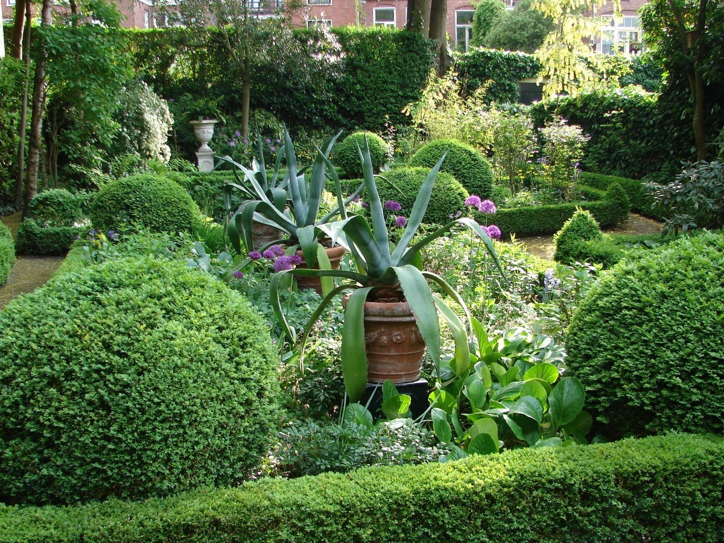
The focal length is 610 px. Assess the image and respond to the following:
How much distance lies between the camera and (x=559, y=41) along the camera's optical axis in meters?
13.0

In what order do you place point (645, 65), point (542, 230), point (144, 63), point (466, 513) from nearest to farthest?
point (466, 513) → point (542, 230) → point (144, 63) → point (645, 65)

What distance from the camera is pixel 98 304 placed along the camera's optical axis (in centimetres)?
228

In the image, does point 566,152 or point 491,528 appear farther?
point 566,152

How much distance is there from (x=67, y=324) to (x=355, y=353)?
113 centimetres

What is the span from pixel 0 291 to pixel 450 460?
4.77m

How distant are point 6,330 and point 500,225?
23.0ft

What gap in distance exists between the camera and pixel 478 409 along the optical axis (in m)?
2.64

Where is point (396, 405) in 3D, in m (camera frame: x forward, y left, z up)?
(2.61, -0.15, -0.57)

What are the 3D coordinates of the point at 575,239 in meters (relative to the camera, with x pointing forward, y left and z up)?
(6.28, -2.20, 0.33)

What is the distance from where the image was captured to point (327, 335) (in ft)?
11.8

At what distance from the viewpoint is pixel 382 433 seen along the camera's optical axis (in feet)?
7.98

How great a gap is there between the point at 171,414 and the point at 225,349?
0.31 metres

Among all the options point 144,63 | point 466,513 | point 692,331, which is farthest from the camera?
point 144,63

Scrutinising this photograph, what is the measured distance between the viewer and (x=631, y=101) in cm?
1107

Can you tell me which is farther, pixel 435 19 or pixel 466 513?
pixel 435 19

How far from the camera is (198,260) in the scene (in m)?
4.55

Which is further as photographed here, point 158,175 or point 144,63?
point 144,63

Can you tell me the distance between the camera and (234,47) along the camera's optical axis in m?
13.4

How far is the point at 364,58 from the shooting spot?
1516 cm

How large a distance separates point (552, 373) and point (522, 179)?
315 inches

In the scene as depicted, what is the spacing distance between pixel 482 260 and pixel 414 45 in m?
11.5

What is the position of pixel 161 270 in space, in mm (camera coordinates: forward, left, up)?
(2516, 824, 4)
